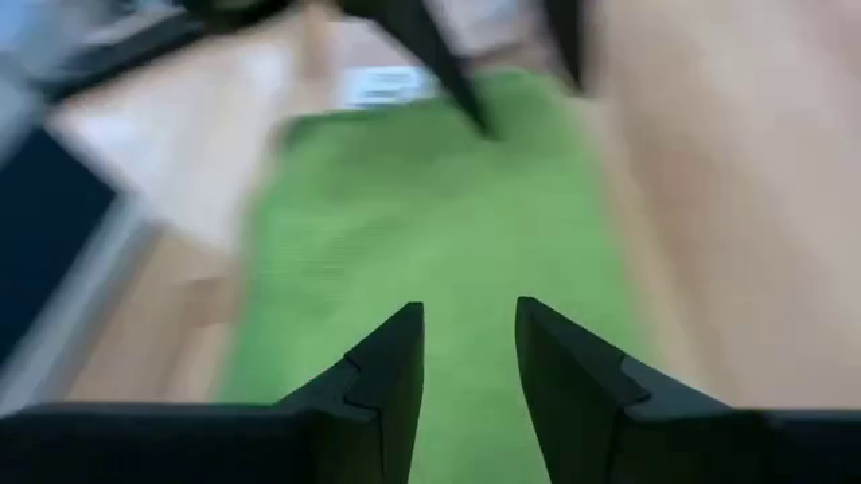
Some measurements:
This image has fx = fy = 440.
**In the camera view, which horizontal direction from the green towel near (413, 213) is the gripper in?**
Right

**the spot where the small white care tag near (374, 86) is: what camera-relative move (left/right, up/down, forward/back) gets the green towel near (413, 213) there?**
Left by 0.024 m, then up by 0.075 m, then forward by 0.032 m

